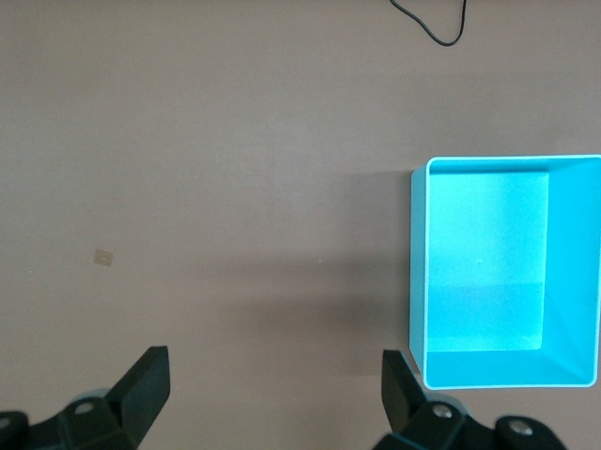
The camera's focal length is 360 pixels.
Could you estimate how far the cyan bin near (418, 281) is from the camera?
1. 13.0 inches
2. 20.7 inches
2. 20.7 inches

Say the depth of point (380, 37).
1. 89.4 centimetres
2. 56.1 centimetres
2. 56.1 centimetres

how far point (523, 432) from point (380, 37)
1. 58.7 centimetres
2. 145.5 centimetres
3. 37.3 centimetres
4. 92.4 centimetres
1. 58.7 centimetres

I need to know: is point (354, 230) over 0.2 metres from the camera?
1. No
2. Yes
2. Yes

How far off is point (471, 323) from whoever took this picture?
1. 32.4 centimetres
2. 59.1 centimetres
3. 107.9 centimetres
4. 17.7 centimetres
2. 59.1 centimetres

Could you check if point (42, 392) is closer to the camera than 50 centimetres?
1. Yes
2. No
2. No

